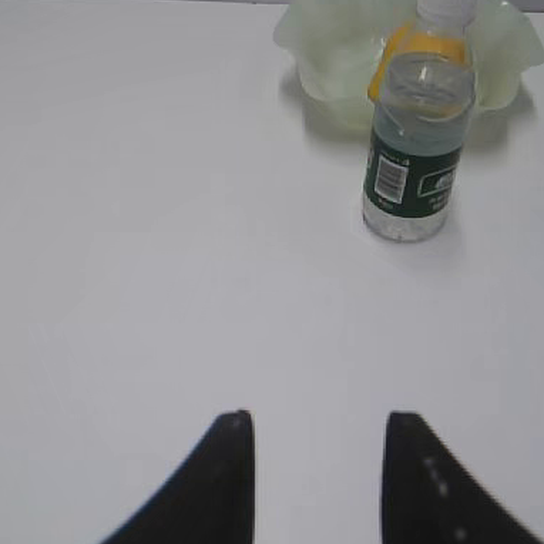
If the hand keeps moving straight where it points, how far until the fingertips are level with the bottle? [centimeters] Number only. 30.9
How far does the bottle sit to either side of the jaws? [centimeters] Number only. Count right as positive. 6.4
